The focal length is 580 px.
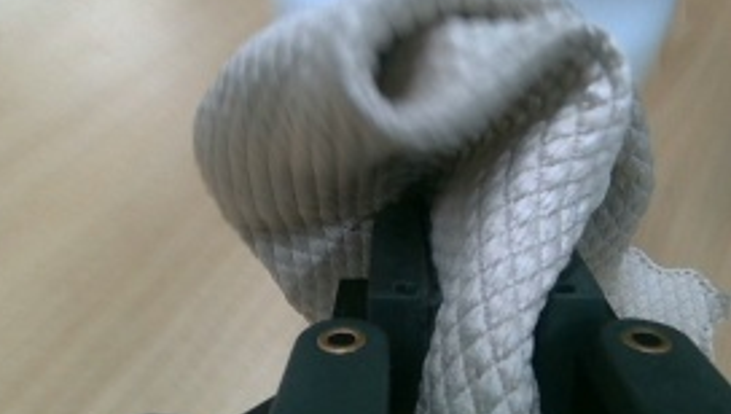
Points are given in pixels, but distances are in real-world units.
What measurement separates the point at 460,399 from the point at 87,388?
0.15m

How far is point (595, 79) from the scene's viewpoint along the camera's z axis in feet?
0.26

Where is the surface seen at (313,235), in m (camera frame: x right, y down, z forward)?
(-0.009, 0.005, 0.102)

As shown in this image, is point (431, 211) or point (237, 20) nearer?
point (431, 211)

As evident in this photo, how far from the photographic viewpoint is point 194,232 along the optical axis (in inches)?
8.46

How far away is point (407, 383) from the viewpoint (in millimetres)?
77

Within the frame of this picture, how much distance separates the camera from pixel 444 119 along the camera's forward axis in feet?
0.26

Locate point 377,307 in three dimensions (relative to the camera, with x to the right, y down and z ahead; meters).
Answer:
(0.002, 0.013, 0.076)

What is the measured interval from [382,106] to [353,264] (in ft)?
0.11

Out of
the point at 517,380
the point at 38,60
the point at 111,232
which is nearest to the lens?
the point at 517,380

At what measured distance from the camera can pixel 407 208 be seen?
0.10m

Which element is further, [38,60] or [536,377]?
[38,60]

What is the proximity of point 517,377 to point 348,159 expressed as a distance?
40 millimetres

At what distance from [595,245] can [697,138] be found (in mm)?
183

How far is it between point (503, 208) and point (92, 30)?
0.26 metres

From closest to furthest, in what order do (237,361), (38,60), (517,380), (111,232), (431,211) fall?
(517,380), (431,211), (237,361), (111,232), (38,60)

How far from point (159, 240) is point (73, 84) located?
0.315 feet

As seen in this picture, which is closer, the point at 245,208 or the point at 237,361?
the point at 245,208

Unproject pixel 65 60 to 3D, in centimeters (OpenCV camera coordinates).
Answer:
(-13.4, -6.6, 26.9)

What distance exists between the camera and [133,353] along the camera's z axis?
18.8cm

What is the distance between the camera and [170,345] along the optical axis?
0.623 ft

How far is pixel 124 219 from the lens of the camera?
0.22m

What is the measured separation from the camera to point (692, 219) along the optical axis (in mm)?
218
